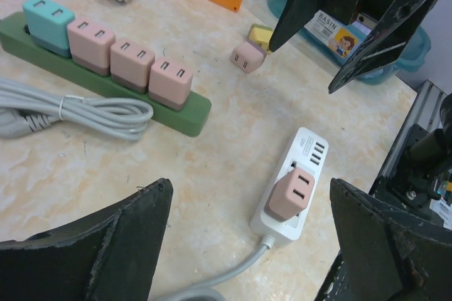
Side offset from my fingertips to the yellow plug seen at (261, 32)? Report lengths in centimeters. For the yellow plug seen at (261, 32): 1.9 centimeters right.
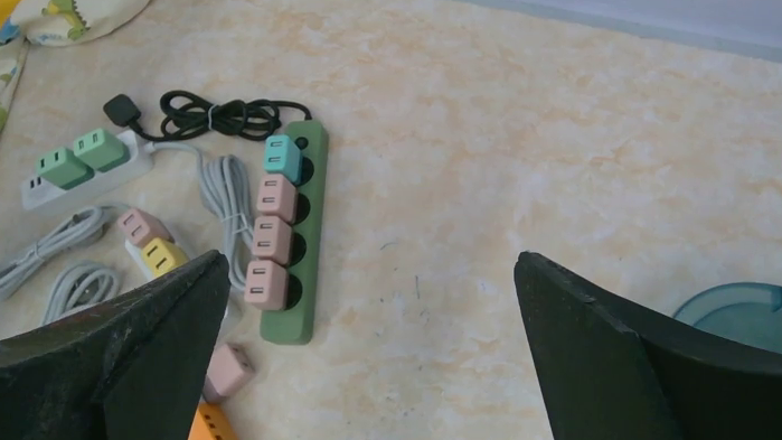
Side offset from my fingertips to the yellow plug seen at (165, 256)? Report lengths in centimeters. For the yellow plug seen at (165, 256): 21.5 centimeters left.
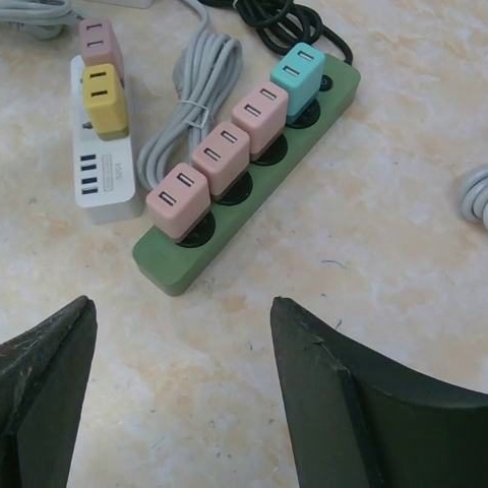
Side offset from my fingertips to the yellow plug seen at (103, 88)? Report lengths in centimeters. For the yellow plug seen at (103, 88): 6.6 centimeters left.
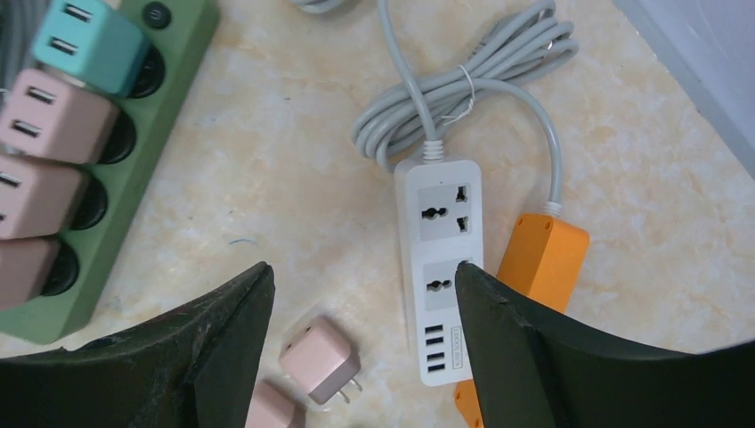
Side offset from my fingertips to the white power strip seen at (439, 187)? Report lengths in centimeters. For the white power strip seen at (439, 187): 4.2 centimeters right.
